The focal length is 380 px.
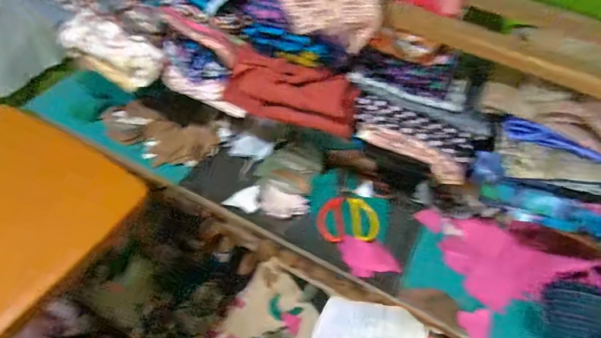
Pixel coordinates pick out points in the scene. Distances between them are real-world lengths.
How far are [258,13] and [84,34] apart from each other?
356 mm

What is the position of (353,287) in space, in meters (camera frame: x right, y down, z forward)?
(0.130, 0.292, 0.941)

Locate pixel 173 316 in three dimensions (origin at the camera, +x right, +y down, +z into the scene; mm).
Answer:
(-433, 504, 1309)

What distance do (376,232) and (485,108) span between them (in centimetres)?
36.2

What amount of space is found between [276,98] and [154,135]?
1.661 ft

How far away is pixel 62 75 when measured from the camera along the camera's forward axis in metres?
1.104

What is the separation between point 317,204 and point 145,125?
50.7 centimetres

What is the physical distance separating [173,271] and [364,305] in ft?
3.265

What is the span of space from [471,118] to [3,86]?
1.268 meters

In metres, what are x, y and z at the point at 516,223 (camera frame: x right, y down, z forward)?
(0.472, 0.119, 0.841)

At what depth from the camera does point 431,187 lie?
95.2cm

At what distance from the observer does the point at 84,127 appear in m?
1.147

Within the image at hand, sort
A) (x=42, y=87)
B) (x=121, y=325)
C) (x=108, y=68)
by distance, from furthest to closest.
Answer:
(x=121, y=325) → (x=42, y=87) → (x=108, y=68)

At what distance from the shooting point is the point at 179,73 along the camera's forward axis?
2.454ft

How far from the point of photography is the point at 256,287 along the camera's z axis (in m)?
1.423

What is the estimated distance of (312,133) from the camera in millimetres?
907

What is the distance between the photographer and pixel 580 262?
784 millimetres

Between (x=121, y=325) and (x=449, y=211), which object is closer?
(x=449, y=211)

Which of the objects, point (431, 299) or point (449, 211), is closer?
point (431, 299)

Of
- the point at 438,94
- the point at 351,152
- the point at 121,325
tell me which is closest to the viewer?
the point at 438,94

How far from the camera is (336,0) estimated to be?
513mm

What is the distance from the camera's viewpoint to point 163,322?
1.297 m

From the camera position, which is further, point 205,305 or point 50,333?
point 205,305
